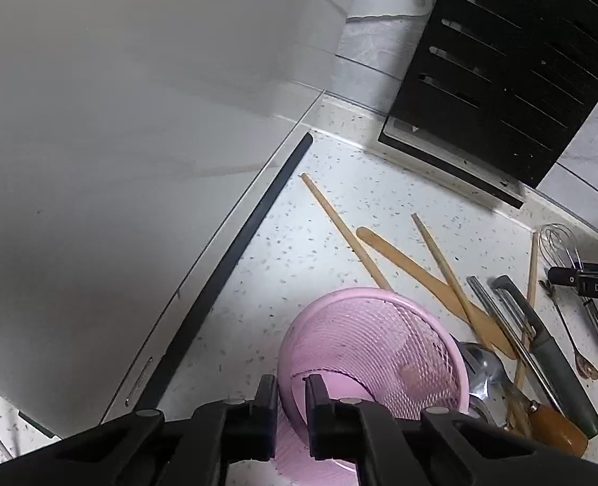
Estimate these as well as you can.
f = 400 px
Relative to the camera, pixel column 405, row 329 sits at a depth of 166 millimeters.
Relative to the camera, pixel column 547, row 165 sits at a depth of 315 millimeters.
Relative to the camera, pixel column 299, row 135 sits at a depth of 348 millimeters.
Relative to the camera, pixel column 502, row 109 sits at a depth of 300 millimeters.
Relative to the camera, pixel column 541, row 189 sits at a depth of 387 millimeters.
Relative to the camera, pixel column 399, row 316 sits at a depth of 165 millimeters.
